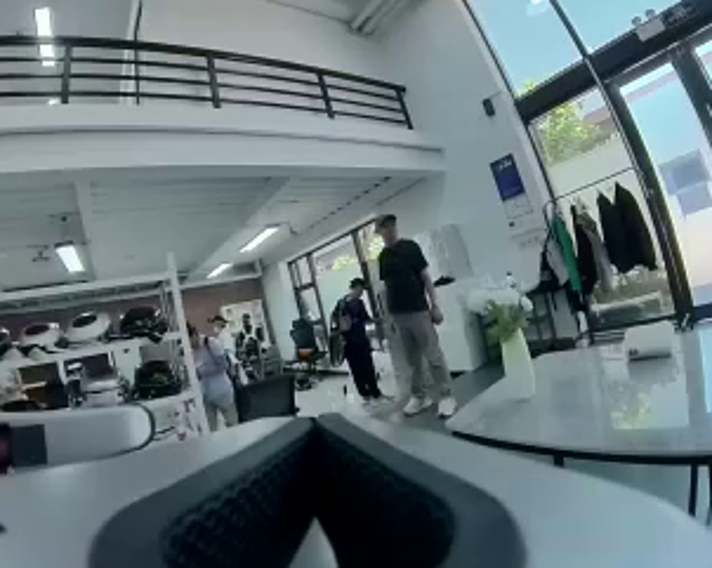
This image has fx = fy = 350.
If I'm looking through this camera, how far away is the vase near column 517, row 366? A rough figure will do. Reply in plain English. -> The estimated depth of the vase near column 517, row 366 from the camera is 0.9 metres.
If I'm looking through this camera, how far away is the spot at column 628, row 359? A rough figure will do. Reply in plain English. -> The estimated depth of the spot at column 628, row 359 from the camera is 0.9 metres.
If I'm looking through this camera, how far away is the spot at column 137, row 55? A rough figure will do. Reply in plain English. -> The estimated depth of the spot at column 137, row 55 from the camera is 2.6 metres.
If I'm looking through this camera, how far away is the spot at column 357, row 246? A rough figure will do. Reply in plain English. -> The estimated depth of the spot at column 357, row 246 from the camera is 6.0 metres.
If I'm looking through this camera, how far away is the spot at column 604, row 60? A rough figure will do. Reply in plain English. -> The estimated depth of the spot at column 604, row 60 from the camera is 2.8 metres.
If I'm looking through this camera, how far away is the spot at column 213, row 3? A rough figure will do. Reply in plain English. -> The estimated depth of the spot at column 213, row 3 from the camera is 3.2 metres.
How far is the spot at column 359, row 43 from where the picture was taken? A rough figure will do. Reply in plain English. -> The distance from the camera to the spot at column 359, row 43 is 4.5 metres.
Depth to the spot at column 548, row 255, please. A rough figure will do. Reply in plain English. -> The spot at column 548, row 255 lies at roughly 3.4 metres from the camera.
